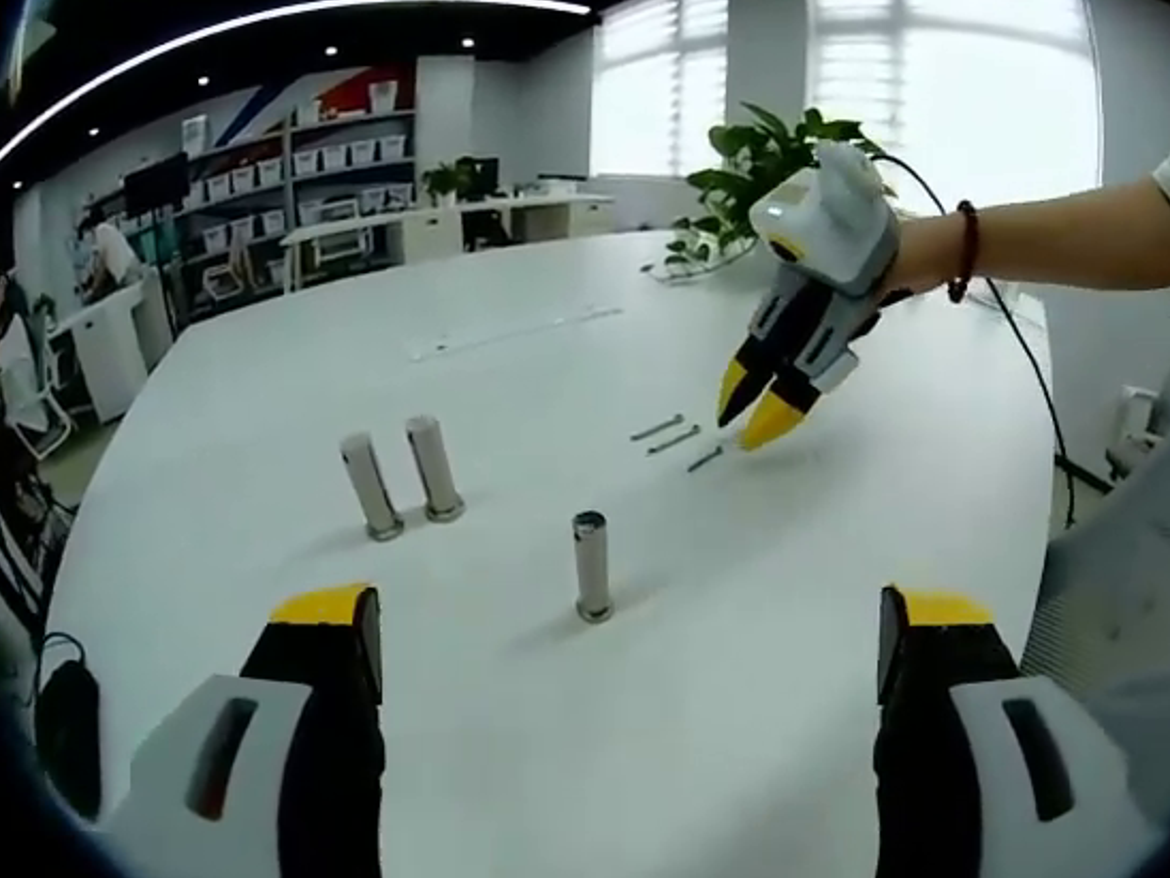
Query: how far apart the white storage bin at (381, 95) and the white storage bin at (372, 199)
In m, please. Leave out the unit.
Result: 1.239
